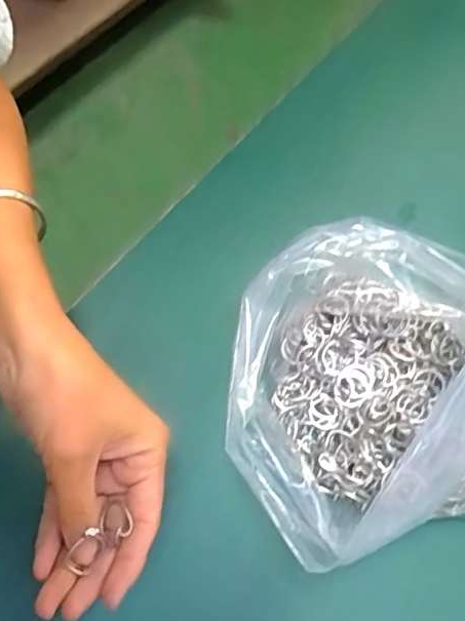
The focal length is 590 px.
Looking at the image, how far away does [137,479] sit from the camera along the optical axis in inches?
10.83

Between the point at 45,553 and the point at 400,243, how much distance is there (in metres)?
0.22

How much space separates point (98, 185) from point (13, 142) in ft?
2.80

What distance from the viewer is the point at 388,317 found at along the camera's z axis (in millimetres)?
380

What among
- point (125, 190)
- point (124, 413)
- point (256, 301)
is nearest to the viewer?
point (124, 413)

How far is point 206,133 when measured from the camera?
1.16 metres

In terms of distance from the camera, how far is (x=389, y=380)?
1.224 ft

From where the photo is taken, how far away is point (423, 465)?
0.28 m

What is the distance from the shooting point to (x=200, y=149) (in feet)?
3.79

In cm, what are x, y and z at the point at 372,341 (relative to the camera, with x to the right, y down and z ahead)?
(8.7, 2.0, 38.4)

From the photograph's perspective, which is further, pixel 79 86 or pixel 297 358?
pixel 79 86

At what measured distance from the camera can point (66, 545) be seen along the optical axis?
26.7 cm

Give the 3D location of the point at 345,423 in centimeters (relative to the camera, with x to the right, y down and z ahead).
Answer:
(6.7, 6.8, 36.4)

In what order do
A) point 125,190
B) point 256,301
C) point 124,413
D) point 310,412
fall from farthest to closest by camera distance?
point 125,190 > point 310,412 > point 256,301 > point 124,413

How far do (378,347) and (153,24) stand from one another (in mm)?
1274

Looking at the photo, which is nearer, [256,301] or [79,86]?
[256,301]

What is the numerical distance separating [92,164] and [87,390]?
994mm

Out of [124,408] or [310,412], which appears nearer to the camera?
[124,408]

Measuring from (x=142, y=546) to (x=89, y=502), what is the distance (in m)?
0.03

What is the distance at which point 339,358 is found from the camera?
382mm

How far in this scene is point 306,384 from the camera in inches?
14.95

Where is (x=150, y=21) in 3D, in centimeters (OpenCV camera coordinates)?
(-20.3, -70.4, 141.4)

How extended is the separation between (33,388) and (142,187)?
94.0 cm
